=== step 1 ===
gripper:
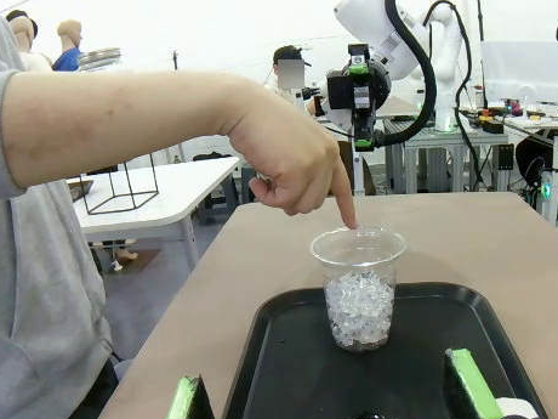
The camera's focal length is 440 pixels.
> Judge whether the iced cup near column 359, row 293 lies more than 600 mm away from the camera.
No.
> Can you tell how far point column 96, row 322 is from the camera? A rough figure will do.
Approximately 523 mm.
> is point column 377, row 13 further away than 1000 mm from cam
No.
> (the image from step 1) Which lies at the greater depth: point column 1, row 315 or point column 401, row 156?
Point column 401, row 156.
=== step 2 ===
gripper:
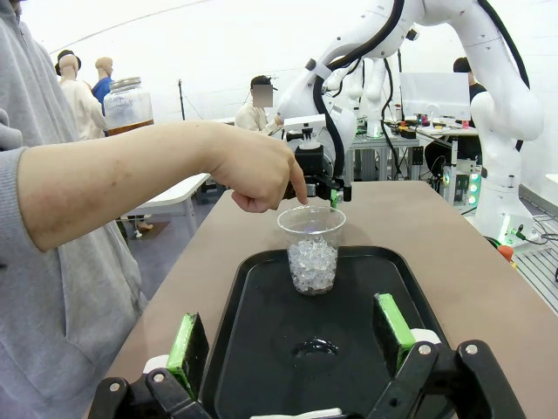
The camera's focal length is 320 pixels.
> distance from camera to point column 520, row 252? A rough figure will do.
Approximately 646 mm.
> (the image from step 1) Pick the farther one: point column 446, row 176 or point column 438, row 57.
Point column 446, row 176.
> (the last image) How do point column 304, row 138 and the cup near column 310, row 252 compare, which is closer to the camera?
The cup near column 310, row 252.
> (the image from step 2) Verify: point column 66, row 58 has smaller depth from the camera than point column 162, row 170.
No.
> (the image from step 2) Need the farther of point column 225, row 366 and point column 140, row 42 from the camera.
Point column 140, row 42.
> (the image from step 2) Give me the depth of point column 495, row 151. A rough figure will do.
Approximately 664 mm.
